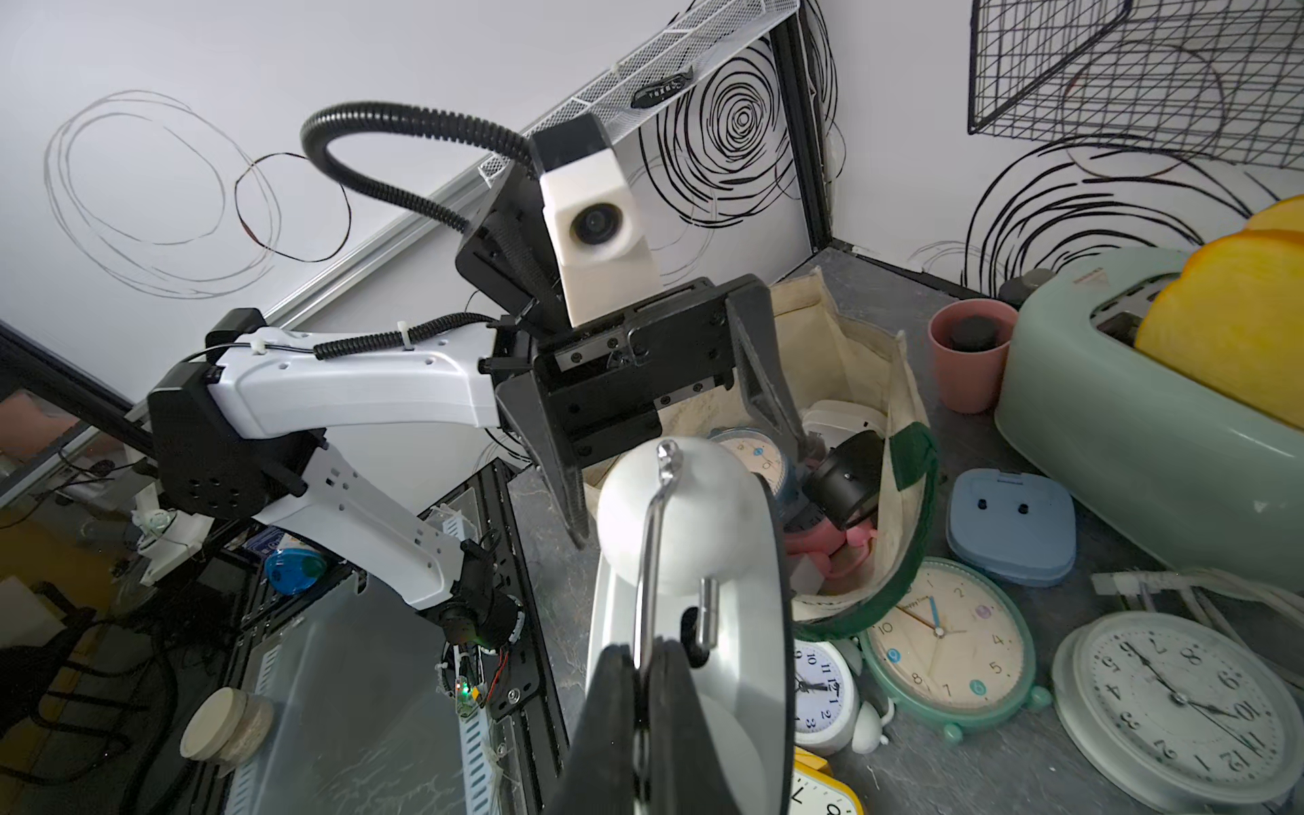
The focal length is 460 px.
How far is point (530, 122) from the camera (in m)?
0.612
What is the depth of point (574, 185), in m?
0.165
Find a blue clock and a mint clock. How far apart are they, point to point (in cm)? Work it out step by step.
Blue clock: pixel (1010, 525), depth: about 40.6 cm
Mint clock: pixel (947, 634), depth: about 37.3 cm
Gap in the image plane: about 10.9 cm
Depth gap = 40.6 - 37.3 = 3.3 cm
Total distance = sqrt(gap in the image plane^2 + depth gap^2) = sqrt(10.9^2 + 3.3^2) = 11.4 cm
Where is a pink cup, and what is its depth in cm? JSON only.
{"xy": [969, 361], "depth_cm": 45.7}
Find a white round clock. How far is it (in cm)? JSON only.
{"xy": [1177, 704], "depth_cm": 30.4}
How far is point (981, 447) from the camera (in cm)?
49.4
